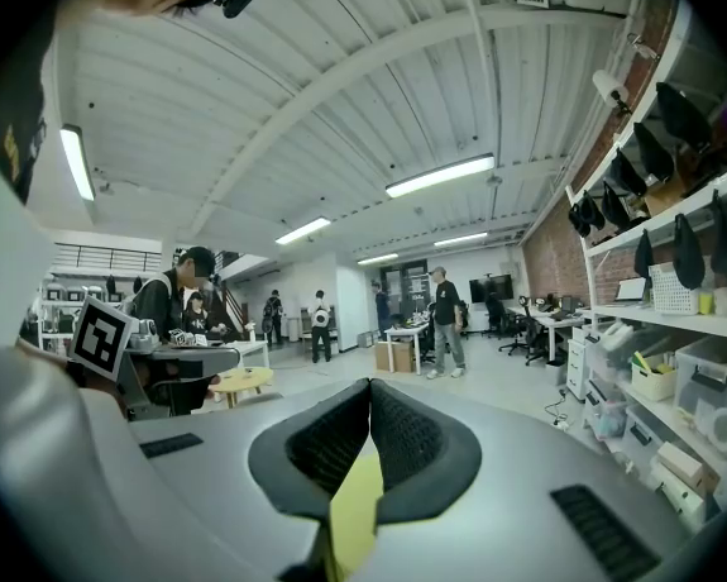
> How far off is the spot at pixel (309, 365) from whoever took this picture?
3.98 m or so.
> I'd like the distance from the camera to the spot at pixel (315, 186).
Looks like 2.39 m.
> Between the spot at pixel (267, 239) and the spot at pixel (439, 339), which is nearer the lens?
The spot at pixel (439, 339), I think.
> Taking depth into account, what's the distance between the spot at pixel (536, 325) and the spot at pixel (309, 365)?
Roughly 4.44 m.
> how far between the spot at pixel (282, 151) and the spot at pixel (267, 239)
2.61 m
